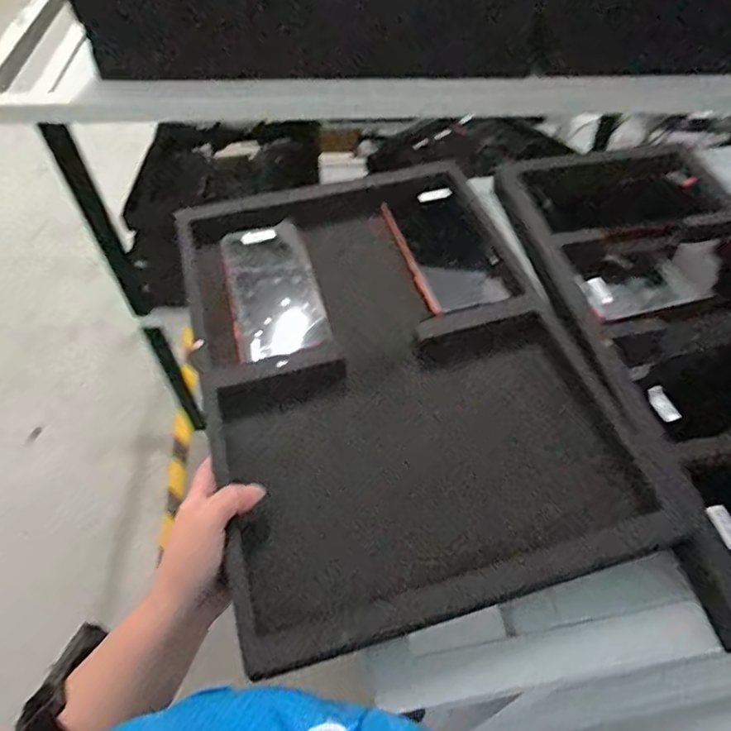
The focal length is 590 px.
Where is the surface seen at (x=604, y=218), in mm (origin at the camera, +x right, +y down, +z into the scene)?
(241, -148, 592)

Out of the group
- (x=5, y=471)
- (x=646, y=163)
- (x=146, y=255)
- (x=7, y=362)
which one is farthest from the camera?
(x=7, y=362)

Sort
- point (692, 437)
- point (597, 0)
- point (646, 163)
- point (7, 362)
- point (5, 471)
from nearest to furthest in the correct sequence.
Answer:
1. point (692, 437)
2. point (646, 163)
3. point (597, 0)
4. point (5, 471)
5. point (7, 362)

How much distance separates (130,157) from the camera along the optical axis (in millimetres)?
1103

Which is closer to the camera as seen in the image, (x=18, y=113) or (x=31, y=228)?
(x=18, y=113)

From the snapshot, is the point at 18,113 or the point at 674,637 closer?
the point at 674,637

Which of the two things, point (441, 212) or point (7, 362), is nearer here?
point (441, 212)

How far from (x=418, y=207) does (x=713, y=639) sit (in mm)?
450

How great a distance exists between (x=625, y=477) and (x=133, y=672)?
347 mm

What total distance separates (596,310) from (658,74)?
1.612 ft

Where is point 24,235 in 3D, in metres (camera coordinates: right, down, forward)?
(-1.222, -0.467, 2.104)

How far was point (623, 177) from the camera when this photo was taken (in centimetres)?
63.3

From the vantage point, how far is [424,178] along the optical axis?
0.63 m

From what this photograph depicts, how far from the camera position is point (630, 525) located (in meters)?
0.39

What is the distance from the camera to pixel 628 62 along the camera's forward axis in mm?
807

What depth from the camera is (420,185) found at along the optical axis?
2.053 ft

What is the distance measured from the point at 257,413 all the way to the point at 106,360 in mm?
1507

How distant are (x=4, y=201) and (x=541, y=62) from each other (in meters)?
2.12

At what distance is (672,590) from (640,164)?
45.4 cm

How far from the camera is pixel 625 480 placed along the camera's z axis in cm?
41.5

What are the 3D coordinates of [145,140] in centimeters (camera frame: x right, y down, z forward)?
(-41.3, -42.2, 110.0)

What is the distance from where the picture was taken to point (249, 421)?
0.47 meters

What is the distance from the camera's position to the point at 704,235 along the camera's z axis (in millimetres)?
565
